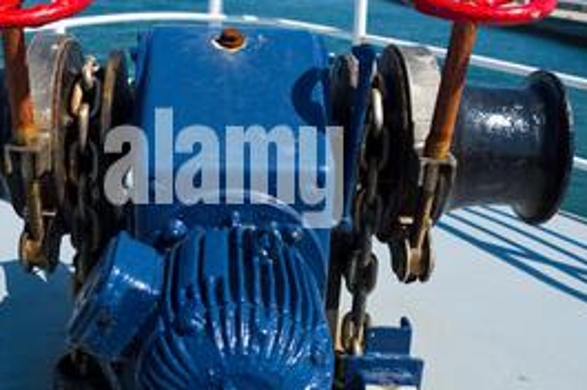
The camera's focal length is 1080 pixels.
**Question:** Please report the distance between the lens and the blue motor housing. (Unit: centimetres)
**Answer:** approx. 175 cm

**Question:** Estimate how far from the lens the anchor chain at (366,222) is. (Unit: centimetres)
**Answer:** approx. 205 cm

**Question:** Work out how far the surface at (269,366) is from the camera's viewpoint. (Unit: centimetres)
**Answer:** approx. 166 cm

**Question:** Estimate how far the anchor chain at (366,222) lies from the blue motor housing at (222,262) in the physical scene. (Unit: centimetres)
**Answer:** approx. 41 cm

